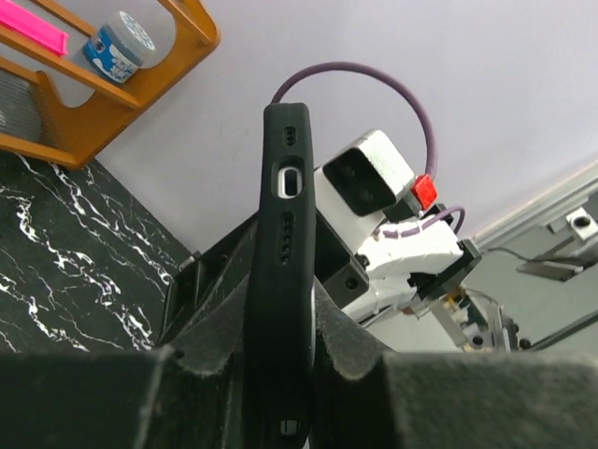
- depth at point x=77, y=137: 23.5 in
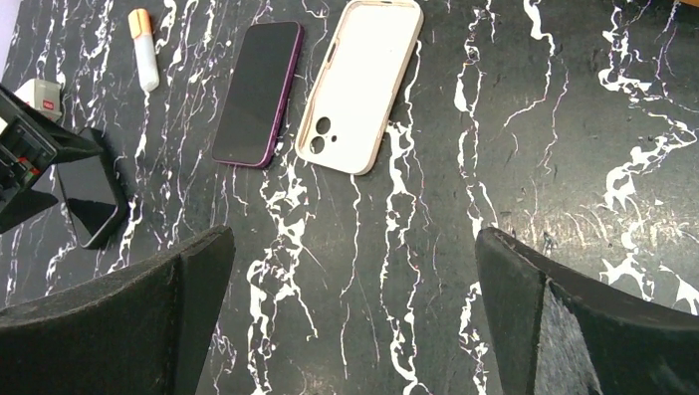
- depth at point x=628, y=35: 10.5 in
